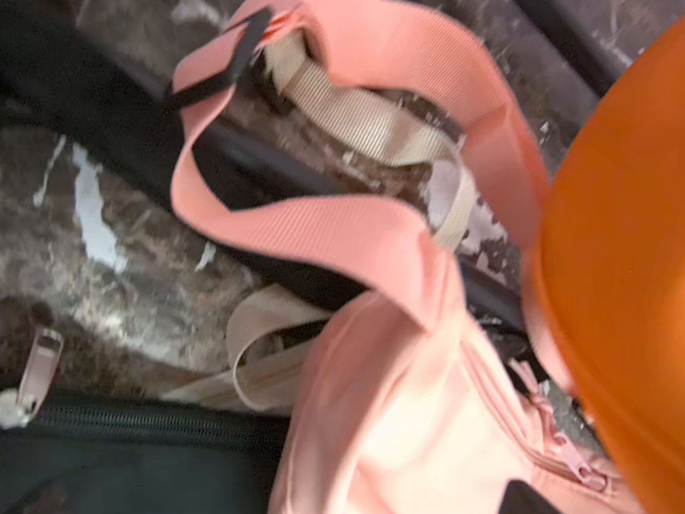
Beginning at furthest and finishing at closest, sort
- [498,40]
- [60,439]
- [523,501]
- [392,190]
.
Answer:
1. [498,40]
2. [392,190]
3. [60,439]
4. [523,501]

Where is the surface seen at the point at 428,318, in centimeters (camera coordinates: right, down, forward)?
(2.6, 1.8, 14.6)

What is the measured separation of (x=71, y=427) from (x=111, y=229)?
0.253ft

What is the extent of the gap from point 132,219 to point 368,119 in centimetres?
11.7

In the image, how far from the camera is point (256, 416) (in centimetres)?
21.8

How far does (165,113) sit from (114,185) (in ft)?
0.141

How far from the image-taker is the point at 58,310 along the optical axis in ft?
0.551

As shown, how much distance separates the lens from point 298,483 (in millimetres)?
162

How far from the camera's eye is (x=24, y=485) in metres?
0.161

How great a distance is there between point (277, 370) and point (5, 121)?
151 mm

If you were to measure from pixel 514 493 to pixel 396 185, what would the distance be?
0.604ft

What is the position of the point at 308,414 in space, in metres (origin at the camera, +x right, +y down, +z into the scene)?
(-0.014, 0.055, 0.167)

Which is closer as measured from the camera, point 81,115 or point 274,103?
point 81,115

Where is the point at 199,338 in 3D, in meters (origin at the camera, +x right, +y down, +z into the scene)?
(-0.068, 0.036, 0.203)

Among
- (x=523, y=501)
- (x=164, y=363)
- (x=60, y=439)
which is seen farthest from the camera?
(x=164, y=363)

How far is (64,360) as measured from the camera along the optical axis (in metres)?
0.171

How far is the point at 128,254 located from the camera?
0.595ft

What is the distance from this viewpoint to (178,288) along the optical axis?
7.68 inches

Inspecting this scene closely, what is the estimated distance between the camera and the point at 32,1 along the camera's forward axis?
0.128 metres

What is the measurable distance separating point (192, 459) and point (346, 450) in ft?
0.296

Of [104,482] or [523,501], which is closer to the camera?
[523,501]

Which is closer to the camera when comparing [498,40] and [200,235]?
[200,235]

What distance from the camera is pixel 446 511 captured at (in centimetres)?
19.7
